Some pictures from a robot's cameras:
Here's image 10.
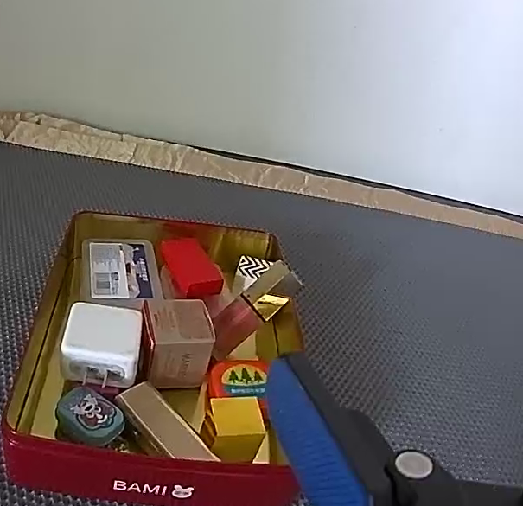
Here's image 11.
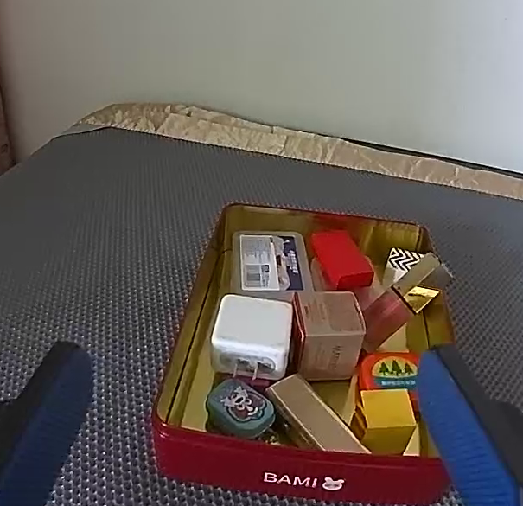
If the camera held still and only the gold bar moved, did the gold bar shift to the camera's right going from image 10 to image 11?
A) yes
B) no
A) yes
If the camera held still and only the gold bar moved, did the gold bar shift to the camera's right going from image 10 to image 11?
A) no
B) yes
B) yes
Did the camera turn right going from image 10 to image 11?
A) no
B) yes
A) no
